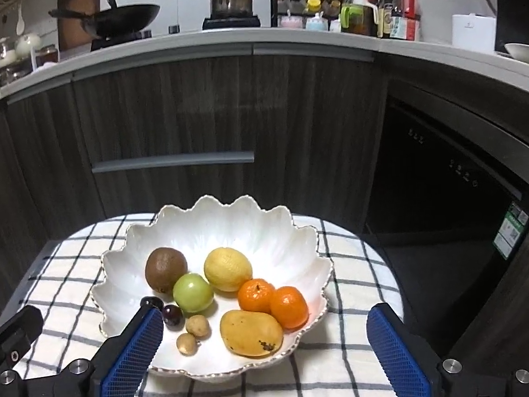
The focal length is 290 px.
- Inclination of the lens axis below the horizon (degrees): 31 degrees
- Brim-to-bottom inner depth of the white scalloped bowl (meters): 0.061m
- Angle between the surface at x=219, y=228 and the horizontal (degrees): 51 degrees
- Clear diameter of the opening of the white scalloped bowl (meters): 0.269m
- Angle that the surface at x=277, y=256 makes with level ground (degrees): 44 degrees
